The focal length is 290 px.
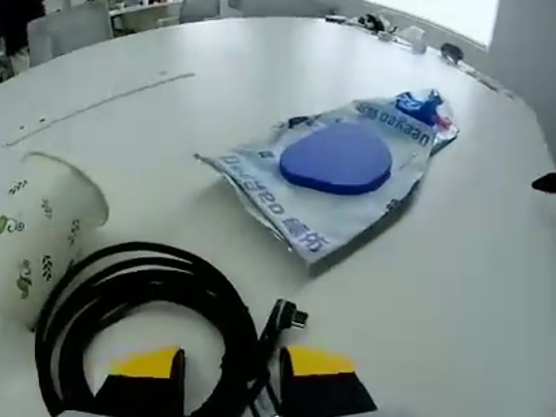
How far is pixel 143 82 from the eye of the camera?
34.9cm

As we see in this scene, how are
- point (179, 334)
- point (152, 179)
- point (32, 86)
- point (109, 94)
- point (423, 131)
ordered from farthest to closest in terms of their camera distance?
point (32, 86) > point (109, 94) > point (423, 131) > point (152, 179) > point (179, 334)

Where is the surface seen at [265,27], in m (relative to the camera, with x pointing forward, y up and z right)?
(0.756, 0.563, -0.015)

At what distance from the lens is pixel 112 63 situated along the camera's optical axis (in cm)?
43.9

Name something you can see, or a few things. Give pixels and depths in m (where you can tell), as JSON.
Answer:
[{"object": "paper cup", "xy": [41, 237], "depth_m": 0.095}, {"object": "white round table", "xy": [198, 108], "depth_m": 0.291}, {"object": "coiled black cable", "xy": [144, 328]}, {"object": "blue disc", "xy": [338, 160], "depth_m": 0.213}]

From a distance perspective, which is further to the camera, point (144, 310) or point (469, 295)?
point (469, 295)

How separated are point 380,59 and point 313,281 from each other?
2.116 ft

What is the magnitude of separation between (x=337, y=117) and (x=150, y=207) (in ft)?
0.651

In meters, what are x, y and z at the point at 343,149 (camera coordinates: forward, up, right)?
(0.225, 0.048, 0.055)

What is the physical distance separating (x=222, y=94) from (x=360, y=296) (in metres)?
0.277

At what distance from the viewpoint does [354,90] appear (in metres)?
0.384

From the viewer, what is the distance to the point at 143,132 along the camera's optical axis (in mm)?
248

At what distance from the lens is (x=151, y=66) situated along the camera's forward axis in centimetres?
40.9

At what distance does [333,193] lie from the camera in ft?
0.640

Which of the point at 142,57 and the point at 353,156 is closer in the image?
the point at 353,156

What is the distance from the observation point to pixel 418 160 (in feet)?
0.753

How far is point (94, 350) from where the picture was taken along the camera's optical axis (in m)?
0.105

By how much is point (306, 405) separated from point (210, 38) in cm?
72.7
